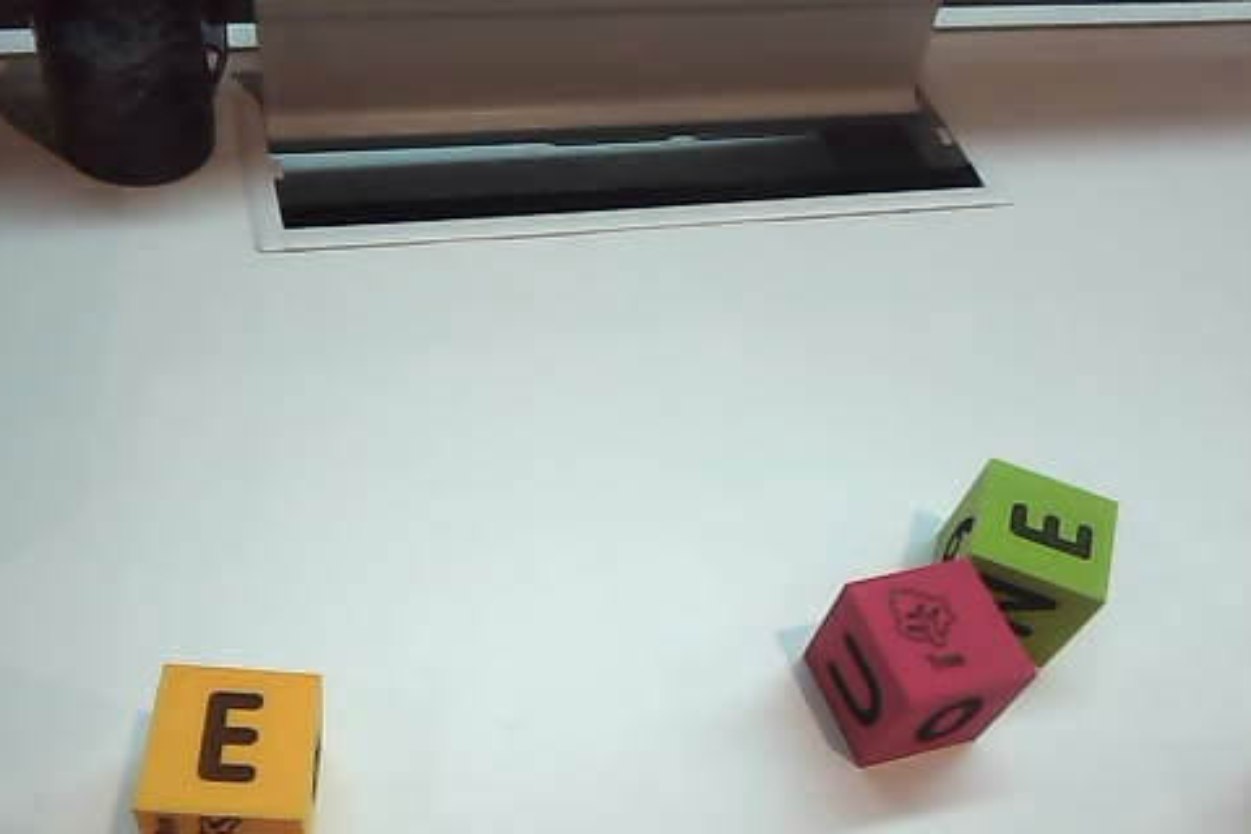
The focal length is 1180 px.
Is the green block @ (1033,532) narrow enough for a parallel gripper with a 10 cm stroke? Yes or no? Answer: Yes.
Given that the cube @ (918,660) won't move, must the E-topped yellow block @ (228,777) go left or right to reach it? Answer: Right.
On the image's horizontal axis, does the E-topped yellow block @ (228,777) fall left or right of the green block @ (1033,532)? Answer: Left.
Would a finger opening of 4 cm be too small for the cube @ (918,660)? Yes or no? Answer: Yes.
